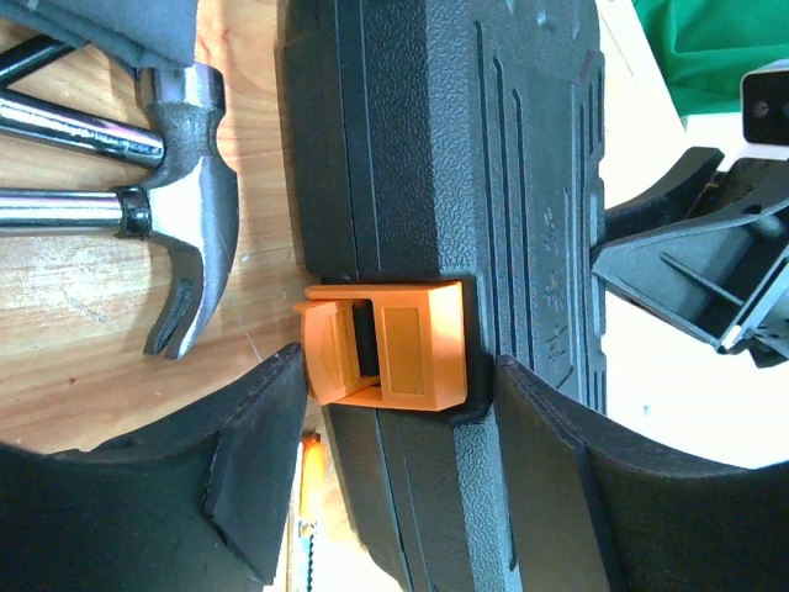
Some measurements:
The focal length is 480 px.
The left-right offset of the orange clasp seen at <388, 347> with respect to the end effector is 3 mm left.
Measured against the claw, the hammer seen at <199, 210> lies left.
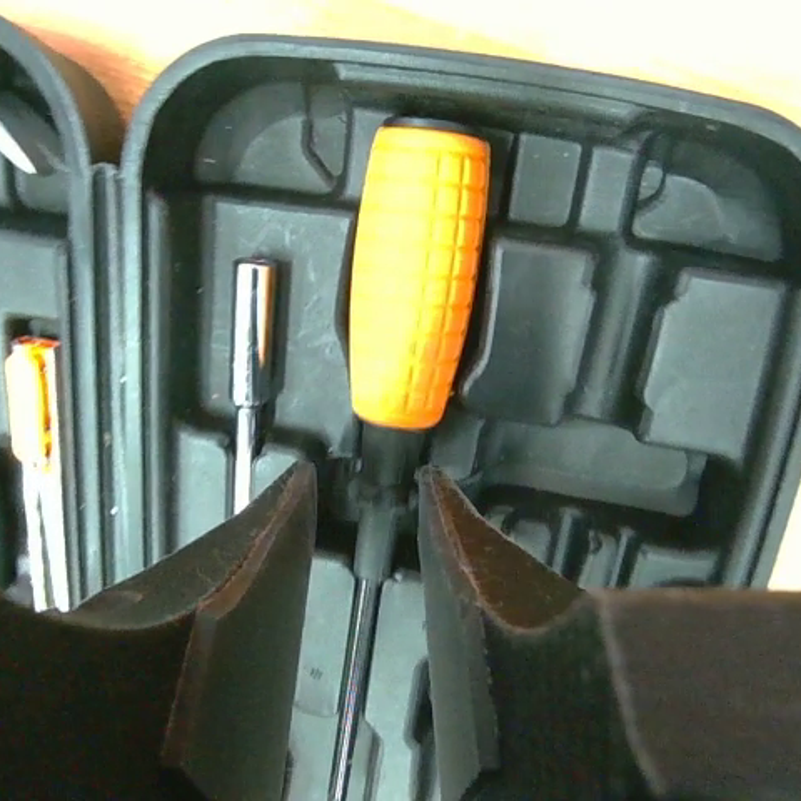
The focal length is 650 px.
The left-right offset of the fat orange-handled screwdriver seen at <421, 269> with respect to the end effector is 12 mm right.
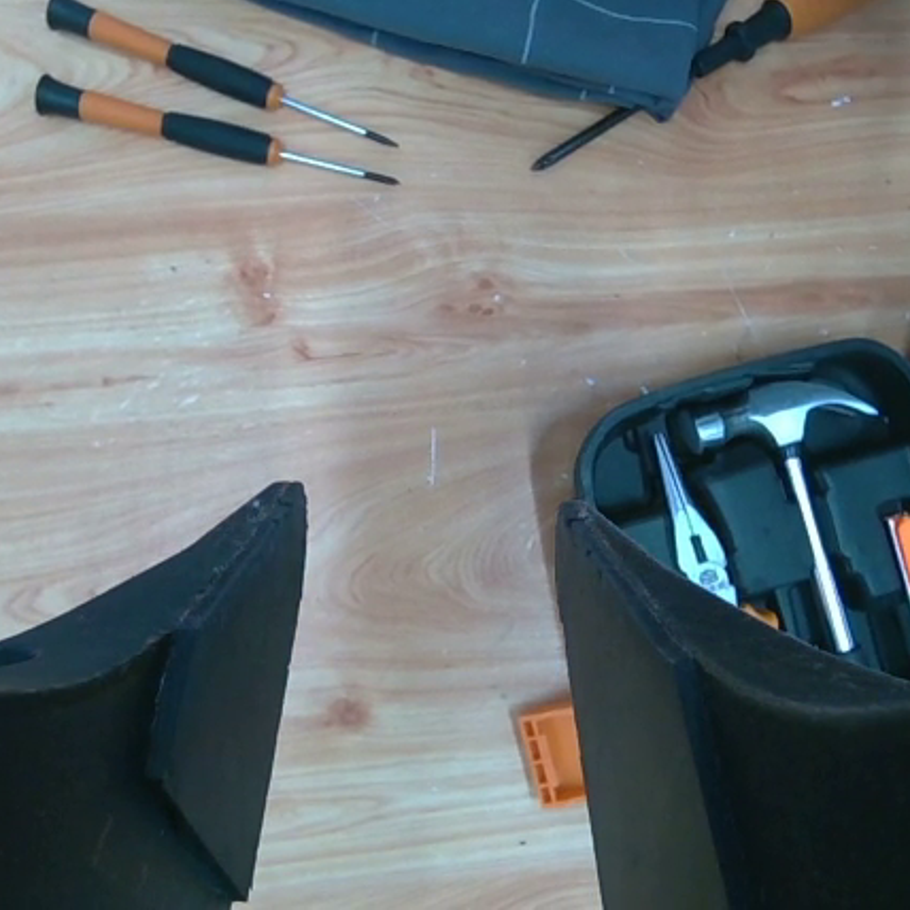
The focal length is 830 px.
The left-right offset of the hammer seen at <791, 411> with respect to the end effector is 137 mm right.
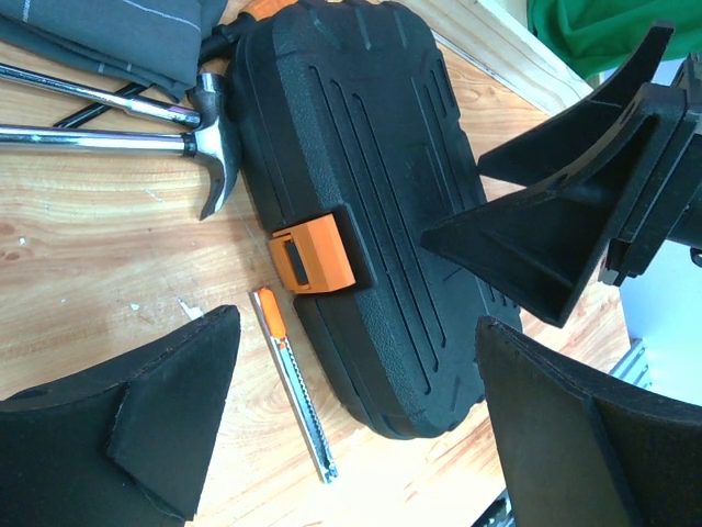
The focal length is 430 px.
The left-right offset of the orange slider seen at <293, 383> with respect to the end effector is 37 mm left.
